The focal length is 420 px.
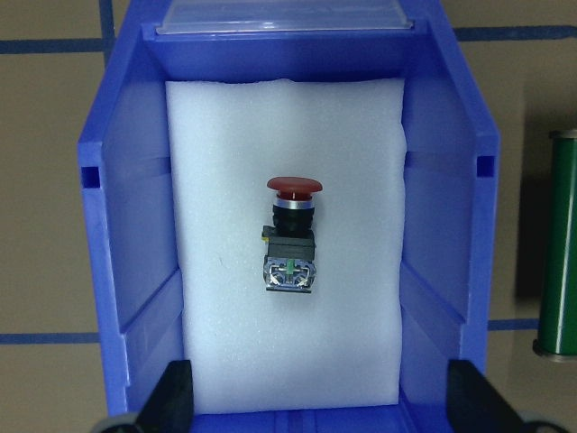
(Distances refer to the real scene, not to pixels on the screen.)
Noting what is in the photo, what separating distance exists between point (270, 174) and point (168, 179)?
7.4 cm

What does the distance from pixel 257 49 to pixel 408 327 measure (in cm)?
22.1

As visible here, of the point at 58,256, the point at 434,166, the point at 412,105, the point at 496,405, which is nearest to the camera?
the point at 496,405

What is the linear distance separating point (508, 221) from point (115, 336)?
307mm

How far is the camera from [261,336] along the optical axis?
0.329 m

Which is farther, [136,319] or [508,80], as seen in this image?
[508,80]

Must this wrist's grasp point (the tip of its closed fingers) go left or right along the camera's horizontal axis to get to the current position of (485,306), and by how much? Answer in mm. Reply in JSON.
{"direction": "right", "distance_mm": 87}

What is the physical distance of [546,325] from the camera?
0.297 meters

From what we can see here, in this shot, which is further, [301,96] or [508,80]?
[508,80]

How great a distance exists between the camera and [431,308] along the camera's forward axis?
0.259 metres

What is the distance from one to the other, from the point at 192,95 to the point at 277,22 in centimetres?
8.1

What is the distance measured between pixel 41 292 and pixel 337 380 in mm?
258

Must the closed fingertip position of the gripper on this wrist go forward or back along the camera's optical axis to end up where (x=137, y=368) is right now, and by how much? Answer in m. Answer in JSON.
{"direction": "forward", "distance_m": 0.074}

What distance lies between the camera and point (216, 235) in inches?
12.41

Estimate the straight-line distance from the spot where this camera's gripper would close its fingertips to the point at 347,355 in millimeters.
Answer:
183

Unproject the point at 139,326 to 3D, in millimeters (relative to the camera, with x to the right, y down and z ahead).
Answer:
(-86, 61, 238)

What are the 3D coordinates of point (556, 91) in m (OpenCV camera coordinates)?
(0.211, -0.100, 0.330)

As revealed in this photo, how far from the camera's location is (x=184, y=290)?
0.322m

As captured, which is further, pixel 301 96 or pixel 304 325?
pixel 304 325

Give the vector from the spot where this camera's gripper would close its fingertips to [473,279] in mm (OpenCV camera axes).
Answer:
(80, -27, 51)

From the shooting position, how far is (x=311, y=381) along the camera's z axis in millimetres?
335

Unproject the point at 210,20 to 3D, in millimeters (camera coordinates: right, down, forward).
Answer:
(-49, -120, 254)

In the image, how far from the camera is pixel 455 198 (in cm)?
22.4

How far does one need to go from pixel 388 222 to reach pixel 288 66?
0.133 metres

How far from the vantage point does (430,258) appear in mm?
264

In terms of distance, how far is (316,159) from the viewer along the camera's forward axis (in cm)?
30.7

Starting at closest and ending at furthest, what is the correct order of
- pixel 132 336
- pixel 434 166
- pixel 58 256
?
pixel 132 336, pixel 434 166, pixel 58 256
